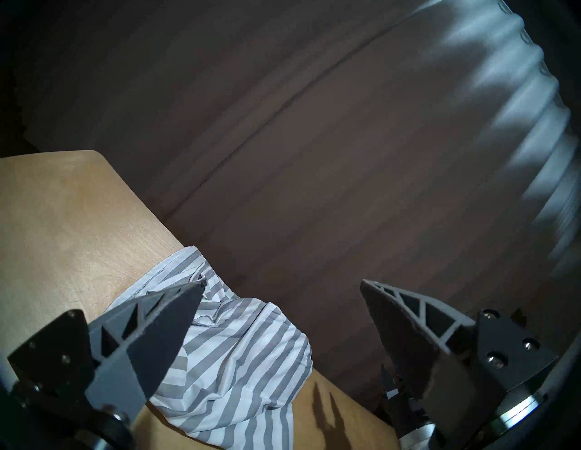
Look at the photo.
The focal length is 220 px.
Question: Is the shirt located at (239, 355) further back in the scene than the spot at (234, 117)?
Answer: No

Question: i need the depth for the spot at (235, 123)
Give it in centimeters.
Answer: About 85.8 centimeters

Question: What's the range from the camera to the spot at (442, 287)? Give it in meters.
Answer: About 1.033 meters

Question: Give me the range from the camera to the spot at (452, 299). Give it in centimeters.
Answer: About 105.2 centimeters

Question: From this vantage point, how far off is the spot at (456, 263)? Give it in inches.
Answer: About 39.5 inches

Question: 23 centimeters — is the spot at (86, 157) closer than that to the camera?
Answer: No

